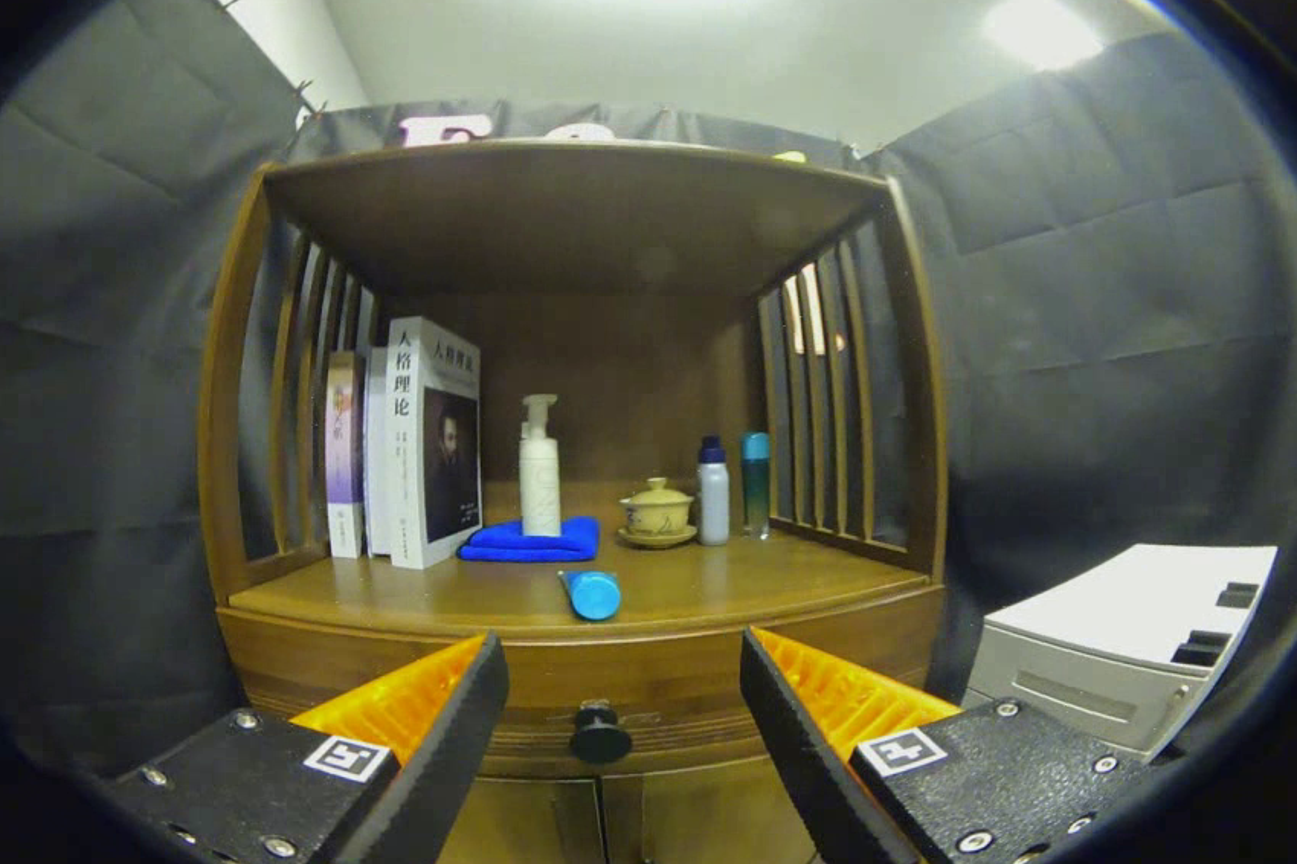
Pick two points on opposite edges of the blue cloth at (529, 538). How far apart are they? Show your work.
Physical span ≈ 13.0 cm
Edge pixels: (470, 538), (598, 538)
Apparent span = 598 - 470 = 128 px
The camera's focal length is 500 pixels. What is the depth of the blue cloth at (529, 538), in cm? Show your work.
Depth = focal length × physical span / apparent span = 500 × 13.0 / 128 = 50.8 cm
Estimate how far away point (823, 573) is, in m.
0.38
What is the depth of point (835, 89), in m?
1.34
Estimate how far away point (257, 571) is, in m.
0.30
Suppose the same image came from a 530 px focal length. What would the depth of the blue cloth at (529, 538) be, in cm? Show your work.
Depth = focal length × physical span / apparent span = 530 × 13.0 / 128 = 53.8 cm
